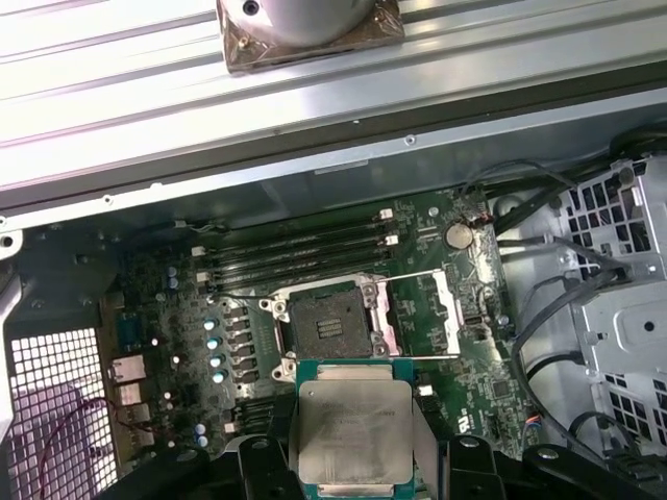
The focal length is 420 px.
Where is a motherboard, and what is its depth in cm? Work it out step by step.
Position in the image: (392, 278)
Endpoints: (115, 323), (513, 323)
Size in the image = 513 - 115 = 398 px
Real size ~ 31.0 cm
Distance = focal length * real size / size in the image = 420 * 31.0 / 398 = 32.7 cm
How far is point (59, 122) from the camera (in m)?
0.370
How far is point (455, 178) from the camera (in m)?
0.309
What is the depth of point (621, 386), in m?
0.305
